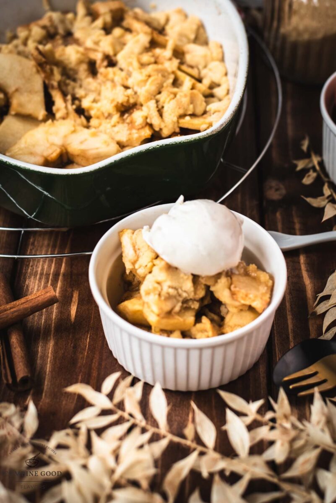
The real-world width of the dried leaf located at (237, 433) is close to 0.009 metres.
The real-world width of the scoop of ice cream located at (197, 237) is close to 0.048 metres.
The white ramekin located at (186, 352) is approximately 0.089 metres in width.
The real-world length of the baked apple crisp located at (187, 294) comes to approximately 0.068 metres.
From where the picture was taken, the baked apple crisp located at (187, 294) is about 0.407 metres away.
